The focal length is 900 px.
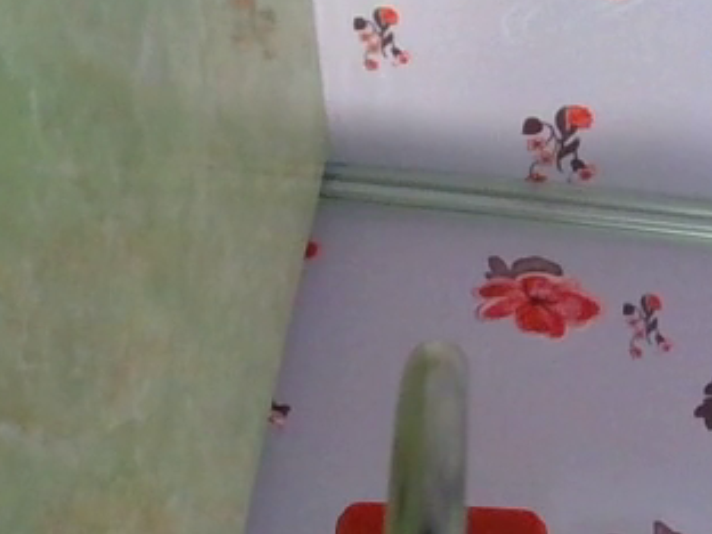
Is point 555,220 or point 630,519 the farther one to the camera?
point 555,220

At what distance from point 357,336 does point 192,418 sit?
31.9 cm

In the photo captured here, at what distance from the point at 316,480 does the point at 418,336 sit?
162 millimetres

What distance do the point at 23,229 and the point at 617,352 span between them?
2.011 ft

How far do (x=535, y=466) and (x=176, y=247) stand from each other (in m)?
0.42

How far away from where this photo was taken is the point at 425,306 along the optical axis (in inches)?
32.93

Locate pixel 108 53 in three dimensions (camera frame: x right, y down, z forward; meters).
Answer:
(-0.095, -0.082, 0.360)

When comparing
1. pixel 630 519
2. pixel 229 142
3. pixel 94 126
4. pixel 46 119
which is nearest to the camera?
pixel 46 119

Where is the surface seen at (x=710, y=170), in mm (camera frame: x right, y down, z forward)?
(329, -89, 815)

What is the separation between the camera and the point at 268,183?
25.53 inches

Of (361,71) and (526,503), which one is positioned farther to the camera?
(361,71)

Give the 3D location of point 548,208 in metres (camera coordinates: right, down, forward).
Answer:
(0.188, -0.056, 0.866)

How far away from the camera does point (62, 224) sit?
0.34m

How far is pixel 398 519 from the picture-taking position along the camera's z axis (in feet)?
0.23

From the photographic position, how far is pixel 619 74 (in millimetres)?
742

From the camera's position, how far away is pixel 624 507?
72.9cm

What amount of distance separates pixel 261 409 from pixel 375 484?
127 millimetres

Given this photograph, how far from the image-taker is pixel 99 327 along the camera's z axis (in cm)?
37.5

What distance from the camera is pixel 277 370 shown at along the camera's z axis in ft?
2.43

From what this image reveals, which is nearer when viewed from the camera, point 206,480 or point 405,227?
point 206,480

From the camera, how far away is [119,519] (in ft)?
1.37

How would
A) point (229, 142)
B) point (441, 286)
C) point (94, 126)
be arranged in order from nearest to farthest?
point (94, 126), point (229, 142), point (441, 286)

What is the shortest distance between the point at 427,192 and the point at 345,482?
29.4 cm
